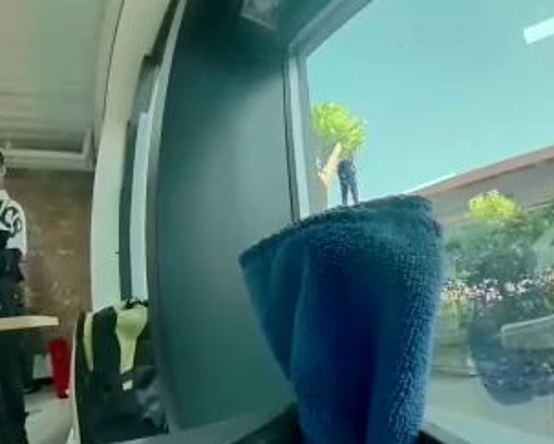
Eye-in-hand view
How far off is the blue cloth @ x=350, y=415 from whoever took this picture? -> 6.1 cm
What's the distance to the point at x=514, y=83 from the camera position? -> 13.0 cm
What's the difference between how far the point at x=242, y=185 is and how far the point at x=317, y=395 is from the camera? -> 16.5 cm
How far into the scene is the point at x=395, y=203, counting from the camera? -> 7.9 cm
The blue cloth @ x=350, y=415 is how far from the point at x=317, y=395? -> 1.1 cm
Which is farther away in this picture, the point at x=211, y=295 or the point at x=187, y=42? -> the point at x=187, y=42
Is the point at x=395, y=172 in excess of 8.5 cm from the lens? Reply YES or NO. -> YES
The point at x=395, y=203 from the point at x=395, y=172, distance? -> 14.2 cm
